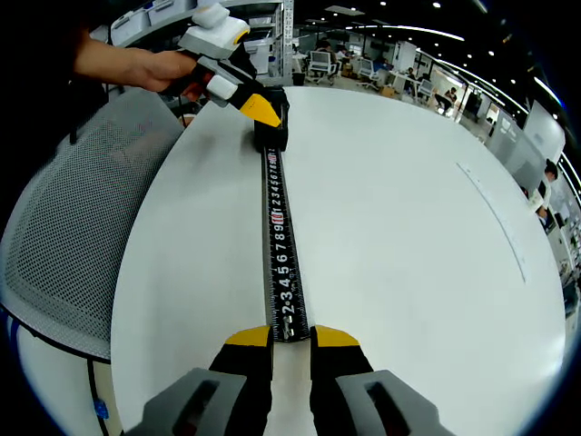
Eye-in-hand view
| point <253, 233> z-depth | 17.2 cm |
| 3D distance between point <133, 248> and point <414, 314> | 28.3 cm |
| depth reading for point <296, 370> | 10.8 cm |
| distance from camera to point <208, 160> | 24.0 cm |
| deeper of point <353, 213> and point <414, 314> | point <353, 213> |
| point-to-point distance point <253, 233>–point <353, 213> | 10.1 cm |
